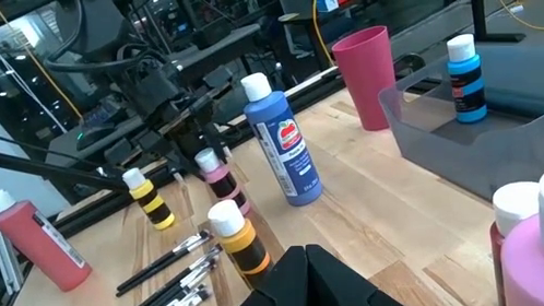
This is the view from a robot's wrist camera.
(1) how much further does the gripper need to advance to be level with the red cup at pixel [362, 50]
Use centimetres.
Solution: 40.4 centimetres
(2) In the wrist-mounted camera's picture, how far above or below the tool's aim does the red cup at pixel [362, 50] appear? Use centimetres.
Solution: 7.4 centimetres up
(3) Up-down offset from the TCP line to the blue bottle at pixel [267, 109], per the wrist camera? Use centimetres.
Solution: 1.0 centimetres up
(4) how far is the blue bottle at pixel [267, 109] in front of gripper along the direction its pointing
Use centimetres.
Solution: 29.8 centimetres
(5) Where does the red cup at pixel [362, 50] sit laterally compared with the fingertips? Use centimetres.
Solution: 10.0 centimetres right
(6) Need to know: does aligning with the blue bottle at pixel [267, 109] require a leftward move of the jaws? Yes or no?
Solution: Yes
